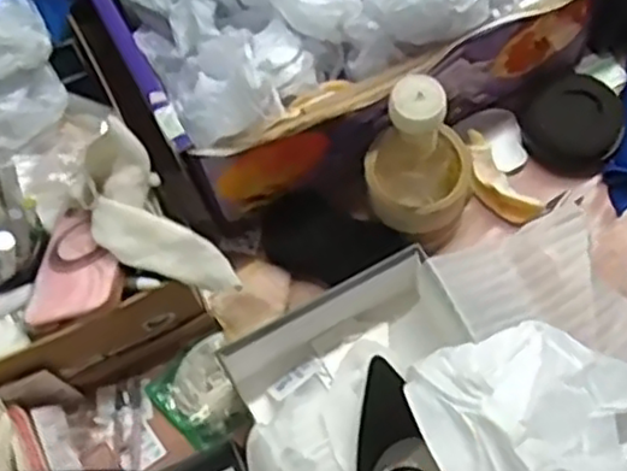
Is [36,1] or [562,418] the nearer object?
[562,418]

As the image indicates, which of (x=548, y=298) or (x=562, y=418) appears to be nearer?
(x=562, y=418)

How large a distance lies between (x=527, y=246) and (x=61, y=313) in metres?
0.357

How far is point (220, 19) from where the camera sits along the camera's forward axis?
64.6 centimetres

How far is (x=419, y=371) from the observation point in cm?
53.8

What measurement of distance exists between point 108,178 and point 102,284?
0.080 metres

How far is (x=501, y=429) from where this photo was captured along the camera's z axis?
0.480 m

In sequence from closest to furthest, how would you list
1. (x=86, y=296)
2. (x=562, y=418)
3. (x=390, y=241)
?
(x=562, y=418) → (x=86, y=296) → (x=390, y=241)

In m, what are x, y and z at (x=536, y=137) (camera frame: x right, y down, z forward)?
(0.204, -0.089, 0.699)

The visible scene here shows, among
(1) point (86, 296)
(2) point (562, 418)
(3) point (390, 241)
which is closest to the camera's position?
(2) point (562, 418)

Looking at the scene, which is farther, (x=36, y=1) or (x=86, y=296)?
(x=36, y=1)

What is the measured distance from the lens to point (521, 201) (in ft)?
2.219

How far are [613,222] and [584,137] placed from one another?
80 mm

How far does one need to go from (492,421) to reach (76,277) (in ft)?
1.046

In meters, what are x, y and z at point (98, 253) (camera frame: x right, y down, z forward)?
(-0.158, 0.014, 0.598)

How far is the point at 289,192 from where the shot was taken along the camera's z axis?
2.204ft

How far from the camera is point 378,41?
24.13 inches

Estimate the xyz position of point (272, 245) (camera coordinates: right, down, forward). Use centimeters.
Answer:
(-3.4, 0.9, 69.0)

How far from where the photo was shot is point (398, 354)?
0.642m

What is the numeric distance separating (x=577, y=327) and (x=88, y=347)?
15.13 inches

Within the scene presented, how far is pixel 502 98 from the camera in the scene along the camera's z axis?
2.390 ft

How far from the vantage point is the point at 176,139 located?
59.0 centimetres

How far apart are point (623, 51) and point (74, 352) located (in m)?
0.574
